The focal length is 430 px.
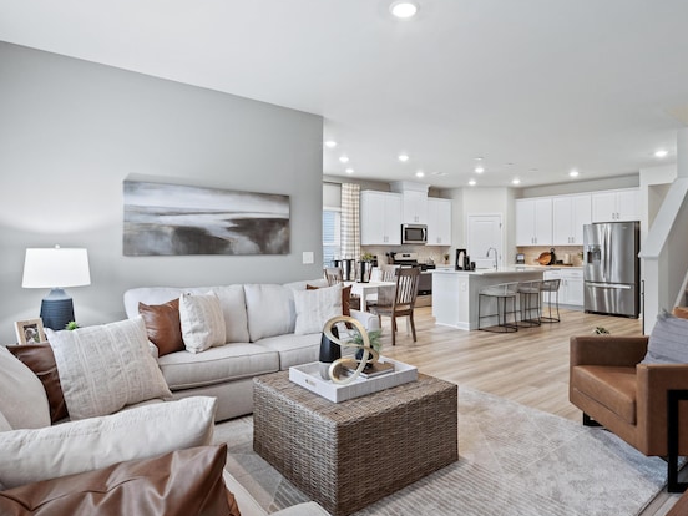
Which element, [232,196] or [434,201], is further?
[434,201]

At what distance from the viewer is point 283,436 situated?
228cm

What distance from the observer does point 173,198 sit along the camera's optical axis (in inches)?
148

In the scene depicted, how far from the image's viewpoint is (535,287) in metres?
6.68

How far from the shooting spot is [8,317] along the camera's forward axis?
10.3ft

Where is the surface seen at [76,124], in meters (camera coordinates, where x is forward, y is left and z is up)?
(3.37, 2.02, 1.01)

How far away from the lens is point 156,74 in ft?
11.9

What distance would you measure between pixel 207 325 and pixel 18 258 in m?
1.41

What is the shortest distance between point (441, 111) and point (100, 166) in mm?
3159

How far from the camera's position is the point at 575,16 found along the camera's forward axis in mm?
2615

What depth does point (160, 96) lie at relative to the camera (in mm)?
3716

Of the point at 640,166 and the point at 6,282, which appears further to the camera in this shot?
the point at 640,166

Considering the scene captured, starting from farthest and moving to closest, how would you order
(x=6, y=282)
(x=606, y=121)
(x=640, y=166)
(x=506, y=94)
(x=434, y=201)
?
(x=434, y=201) → (x=640, y=166) → (x=606, y=121) → (x=506, y=94) → (x=6, y=282)

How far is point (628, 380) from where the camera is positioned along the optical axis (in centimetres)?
246

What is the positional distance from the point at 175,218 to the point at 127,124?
827 mm

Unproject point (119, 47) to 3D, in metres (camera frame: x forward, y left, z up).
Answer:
(3.15, 1.59, 1.49)

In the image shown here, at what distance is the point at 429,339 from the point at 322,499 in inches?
155

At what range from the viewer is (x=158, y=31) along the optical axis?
9.52ft

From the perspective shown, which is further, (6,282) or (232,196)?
(232,196)

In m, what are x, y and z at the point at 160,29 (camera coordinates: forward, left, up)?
(2.87, 1.19, 1.48)

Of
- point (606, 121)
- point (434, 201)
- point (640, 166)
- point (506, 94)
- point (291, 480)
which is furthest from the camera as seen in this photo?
point (434, 201)

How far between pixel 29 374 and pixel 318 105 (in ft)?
10.9

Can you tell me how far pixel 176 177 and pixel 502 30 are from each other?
2.78m
